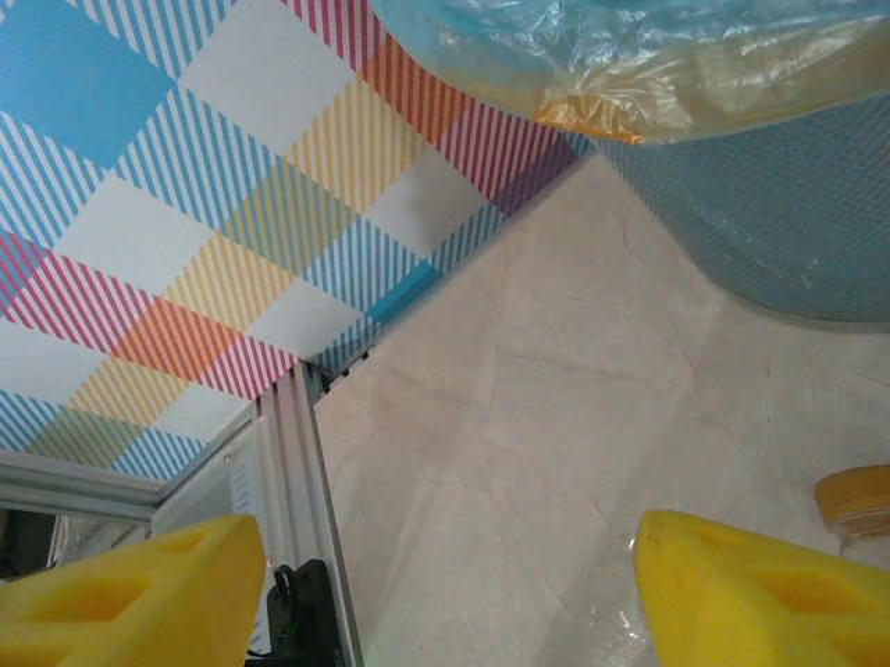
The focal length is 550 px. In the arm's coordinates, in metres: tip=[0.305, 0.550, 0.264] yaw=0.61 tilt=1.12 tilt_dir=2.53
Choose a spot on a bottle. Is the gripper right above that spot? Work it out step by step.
Bottle: at (851, 496)
Going straight down, the gripper lands at: (745, 618)
Gap right in the picture ~ 0.059 m
Gap up in the picture ~ 0.039 m
Picture right, in the arm's axes = (cos(yaw), sin(yaw)) = (cos(0.61), sin(0.61)) = (0.820, 0.573)
Picture up, in the arm's axes = (-sin(yaw), cos(yaw)) = (-0.573, 0.820)
Move = gap right * picture right + gap up * picture up = 0.059 * (0.820, 0.573) + 0.039 * (-0.573, 0.820) = (0.026, 0.066) m
New position = tip + move = (0.305, 0.550) + (0.026, 0.066) = (0.331, 0.616) m
Distance to move = sqrt(0.026**2 + 0.066**2) = 0.071 m
Lined up (within 0.02 m)? 0.071 >= 0.02, so no
